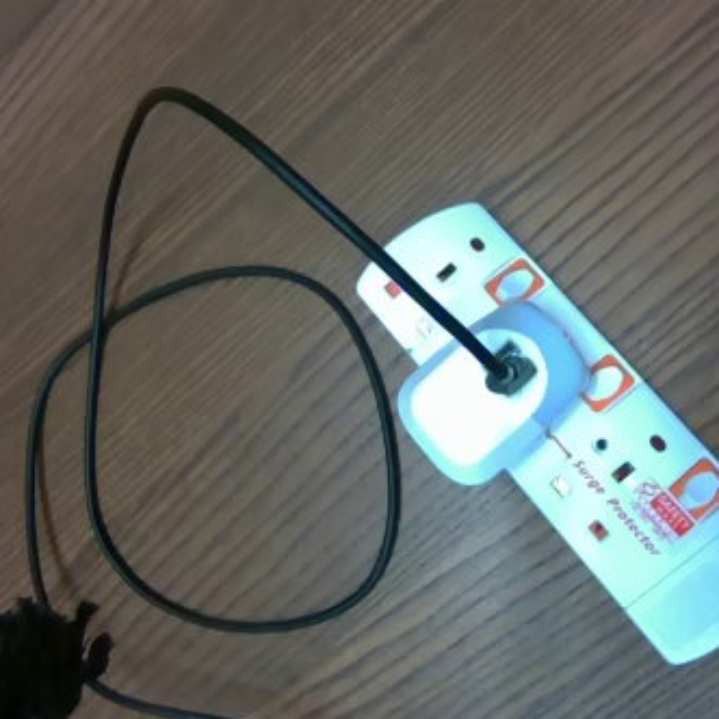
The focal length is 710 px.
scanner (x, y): Can't see any scanner
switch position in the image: (607, 384)
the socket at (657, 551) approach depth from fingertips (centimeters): 15
